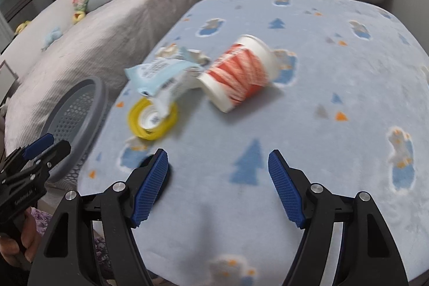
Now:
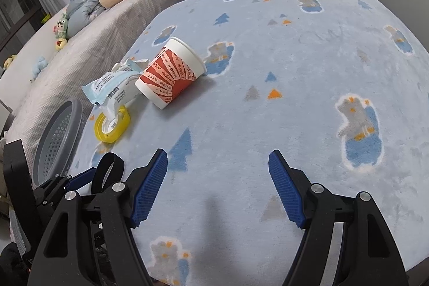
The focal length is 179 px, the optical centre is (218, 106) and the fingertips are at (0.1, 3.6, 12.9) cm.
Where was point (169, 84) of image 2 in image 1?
[244, 87]
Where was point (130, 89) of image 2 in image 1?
[186, 83]
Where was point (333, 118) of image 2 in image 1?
[384, 147]
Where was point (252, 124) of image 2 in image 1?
[322, 143]
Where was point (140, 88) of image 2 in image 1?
[209, 85]
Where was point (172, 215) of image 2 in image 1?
[238, 232]
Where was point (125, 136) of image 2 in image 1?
[171, 135]
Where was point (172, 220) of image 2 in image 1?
[238, 236]
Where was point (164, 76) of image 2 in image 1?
[240, 78]
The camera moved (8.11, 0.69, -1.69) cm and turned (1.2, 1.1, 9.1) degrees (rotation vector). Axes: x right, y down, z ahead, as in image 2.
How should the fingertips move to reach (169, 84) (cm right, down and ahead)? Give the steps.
In image 1: (244, 87)
Lens distortion: small
Without the rotation = (244, 87) rotated by (-1.2, -1.1, -9.1) degrees = (237, 87)
Disparity in x = 237 - 169 = 68 px
Pixels from centre = 237 - 218 = 19 px
Depth = (focal length * move right - pixels from centre * move ahead) / disparity = (179 * 8.11 - 19 * (-1.69)) / 68 = (1451.69 - (-32.11)) / 68 = 1483.8 / 68 = 21.8 cm
Right of the camera ~ -6.2 cm
Down from the camera ~ -2.8 cm
From the fingertips = (right, down, depth) - fingertips = (-6.2, -2.8, 21.8) - (0.1, 3.6, 12.9) = (-6.3, -6.4, 8.9) cm
Would the fingertips close on that exact spot? no
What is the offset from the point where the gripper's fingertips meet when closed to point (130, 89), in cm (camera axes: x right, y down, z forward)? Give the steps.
In image 1: (186, 83)
Lens distortion: too large to triangulate
Estimated depth ~ 23.2 cm
Right of the camera ~ -12.6 cm
Down from the camera ~ -2.4 cm
From the fingertips = (right, down, depth) - fingertips = (-12.6, -2.4, 23.2) - (0.1, 3.6, 12.9) = (-12.7, -6.0, 10.3) cm
Would the fingertips close on that exact spot? no
